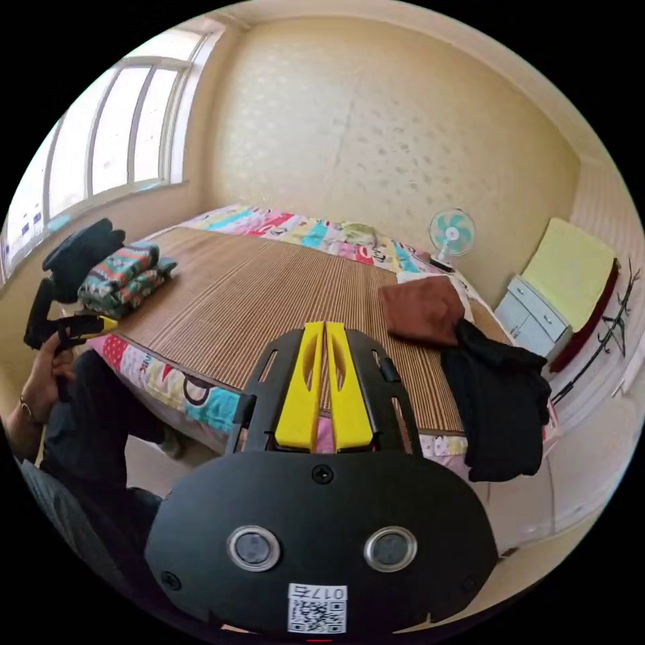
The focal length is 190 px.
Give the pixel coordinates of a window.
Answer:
[107,154]

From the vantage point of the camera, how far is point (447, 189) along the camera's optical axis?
3.380ft

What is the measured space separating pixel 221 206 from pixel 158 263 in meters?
1.460

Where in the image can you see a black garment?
[500, 396]

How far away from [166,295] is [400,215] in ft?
5.193

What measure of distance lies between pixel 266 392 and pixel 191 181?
2.088 metres

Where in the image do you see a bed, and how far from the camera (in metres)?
(269,295), 0.534 metres

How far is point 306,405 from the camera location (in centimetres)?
7.0

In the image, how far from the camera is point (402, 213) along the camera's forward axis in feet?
4.110

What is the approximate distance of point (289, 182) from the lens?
1.258m

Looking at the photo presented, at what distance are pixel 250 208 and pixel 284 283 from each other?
1239 millimetres

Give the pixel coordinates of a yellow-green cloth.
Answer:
[570,269]

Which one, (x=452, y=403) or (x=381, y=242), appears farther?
(x=381, y=242)

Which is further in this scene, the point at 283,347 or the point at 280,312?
the point at 280,312

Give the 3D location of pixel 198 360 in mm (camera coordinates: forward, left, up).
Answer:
(331, 246, -63)

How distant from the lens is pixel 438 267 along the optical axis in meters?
1.160

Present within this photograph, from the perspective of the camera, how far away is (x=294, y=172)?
1201mm

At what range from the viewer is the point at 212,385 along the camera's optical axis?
30.5 cm

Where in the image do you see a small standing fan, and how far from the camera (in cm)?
[451,234], 103.8 cm

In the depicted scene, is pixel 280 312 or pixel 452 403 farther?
pixel 280 312

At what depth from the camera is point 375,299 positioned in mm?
638

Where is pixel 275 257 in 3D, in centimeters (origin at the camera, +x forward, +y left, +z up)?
(73.2, 18.7, 29.3)

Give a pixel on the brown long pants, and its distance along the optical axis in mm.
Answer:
(424,310), 480 mm
